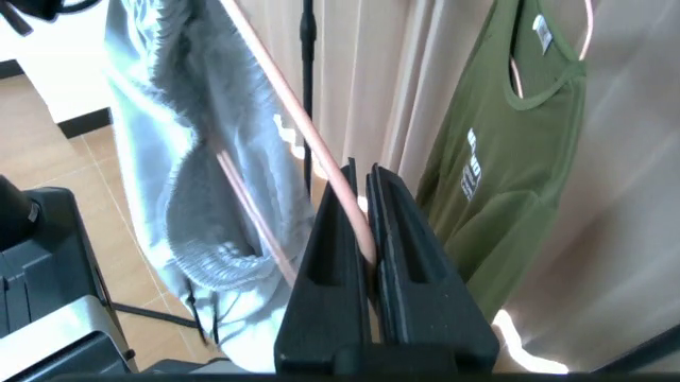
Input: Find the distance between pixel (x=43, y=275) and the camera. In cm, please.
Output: 41.2 centimeters
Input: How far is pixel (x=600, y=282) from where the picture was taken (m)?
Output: 0.709 meters
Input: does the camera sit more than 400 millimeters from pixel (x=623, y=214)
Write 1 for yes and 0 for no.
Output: 1
